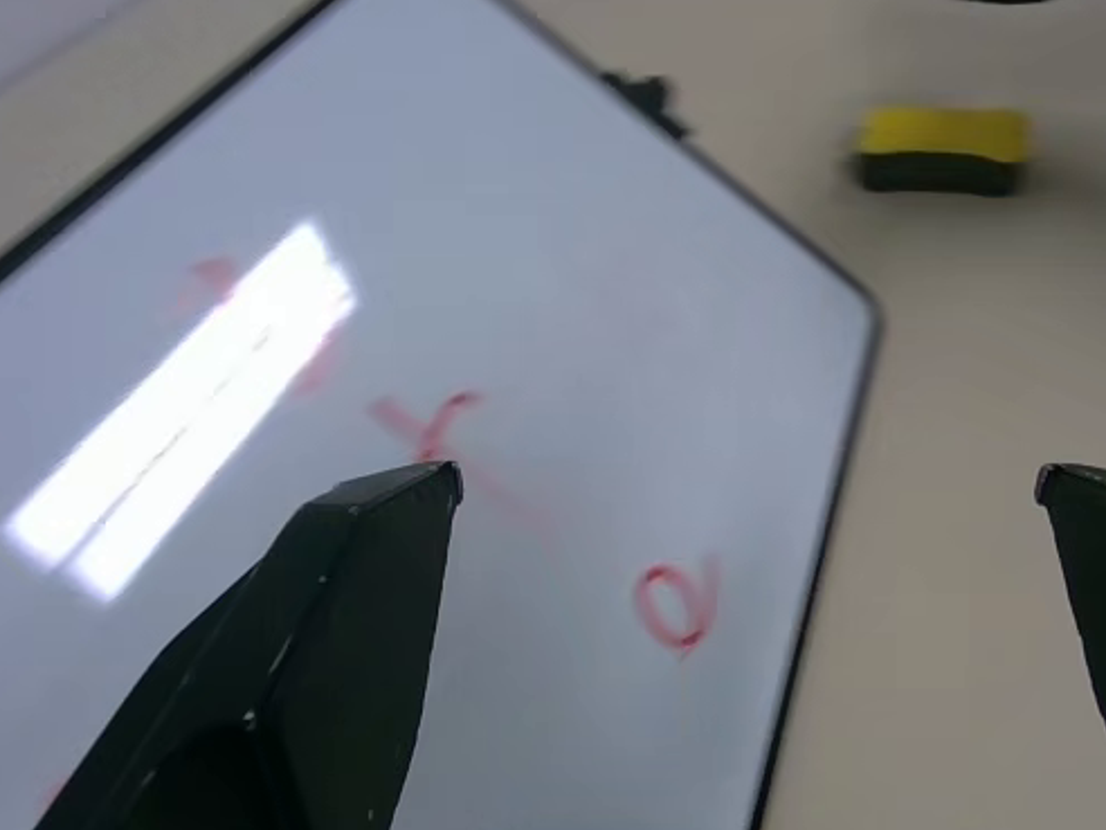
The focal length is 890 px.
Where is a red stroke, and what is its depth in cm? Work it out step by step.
Location: (697, 599)
Opposite edges: (676, 567), (676, 651)
Span in pixels = 651 - 567 = 84 px
Physical span ≈ 2.3 cm
Depth = focal length · physical span / span in pixels = 890 · 2.3 / 84 = 24.4 cm
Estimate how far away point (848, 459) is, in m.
0.303
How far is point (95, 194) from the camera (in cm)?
20.2
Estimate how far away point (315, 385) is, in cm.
21.4
